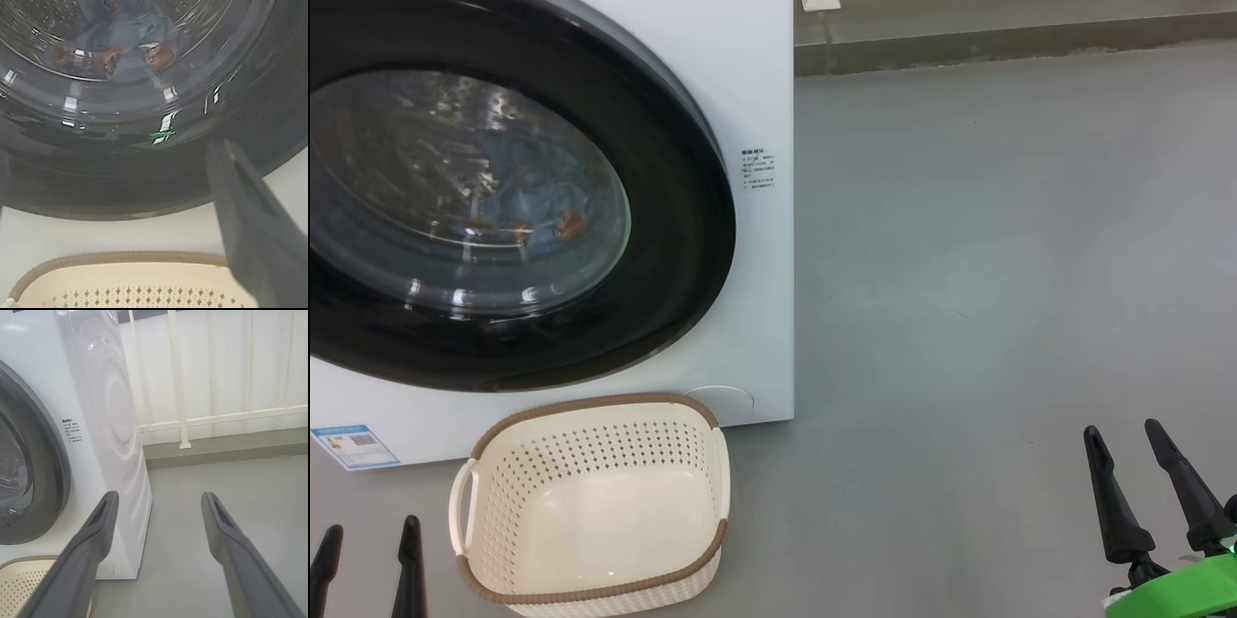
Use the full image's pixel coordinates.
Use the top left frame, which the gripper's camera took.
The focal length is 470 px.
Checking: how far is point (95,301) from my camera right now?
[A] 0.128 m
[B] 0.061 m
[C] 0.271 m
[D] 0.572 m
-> [D] 0.572 m
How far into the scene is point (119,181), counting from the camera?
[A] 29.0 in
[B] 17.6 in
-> [B] 17.6 in
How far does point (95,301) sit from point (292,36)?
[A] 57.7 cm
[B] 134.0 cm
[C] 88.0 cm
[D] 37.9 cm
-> [D] 37.9 cm
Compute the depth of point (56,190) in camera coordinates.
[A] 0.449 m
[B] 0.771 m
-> [A] 0.449 m
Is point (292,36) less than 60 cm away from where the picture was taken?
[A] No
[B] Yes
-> [B] Yes
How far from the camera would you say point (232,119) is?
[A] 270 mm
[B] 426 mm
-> [B] 426 mm
